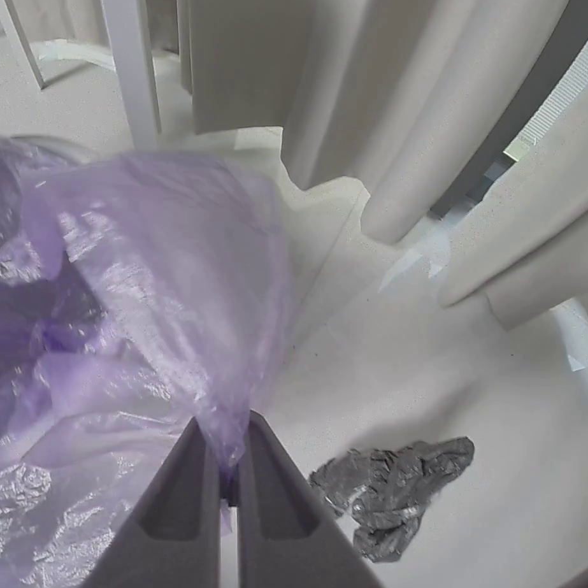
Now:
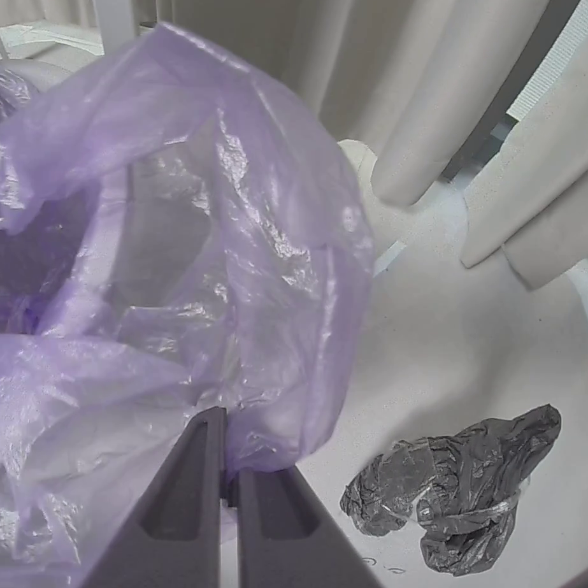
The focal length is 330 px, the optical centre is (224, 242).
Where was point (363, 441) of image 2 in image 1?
[327, 447]
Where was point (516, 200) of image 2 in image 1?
[488, 250]
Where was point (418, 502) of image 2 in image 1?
[354, 499]
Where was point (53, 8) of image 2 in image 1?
[84, 30]
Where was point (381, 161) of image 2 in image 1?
[372, 201]
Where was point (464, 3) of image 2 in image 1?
[446, 76]
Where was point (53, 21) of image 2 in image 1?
[84, 42]
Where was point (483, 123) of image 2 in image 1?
[466, 172]
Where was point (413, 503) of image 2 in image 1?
[350, 500]
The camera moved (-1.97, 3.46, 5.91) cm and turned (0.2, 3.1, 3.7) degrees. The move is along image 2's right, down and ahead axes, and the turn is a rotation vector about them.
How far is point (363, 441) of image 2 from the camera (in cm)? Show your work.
Match in image 1: (327, 447)
Lens distortion: too large to triangulate
Depth: about 27.1 cm
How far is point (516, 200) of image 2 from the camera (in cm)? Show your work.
Match in image 1: (488, 250)
Lens distortion: too large to triangulate
Depth: about 27.0 cm
